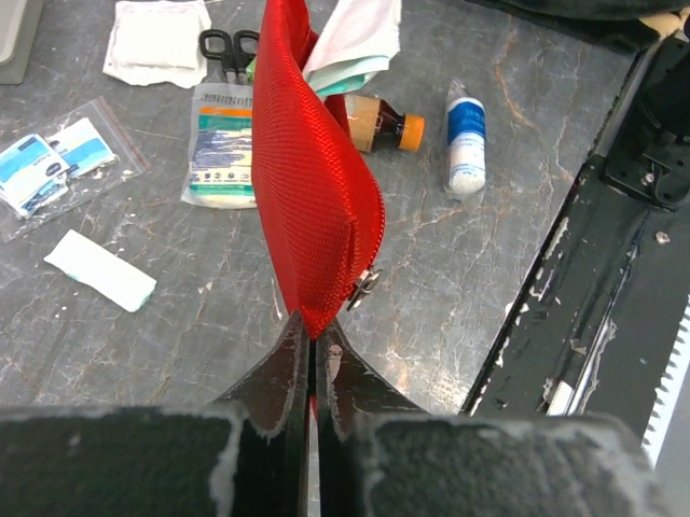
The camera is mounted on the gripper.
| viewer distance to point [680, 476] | 0.34 m. |
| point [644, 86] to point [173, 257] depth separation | 0.09 m. |
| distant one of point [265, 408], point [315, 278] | Point [315, 278]. |
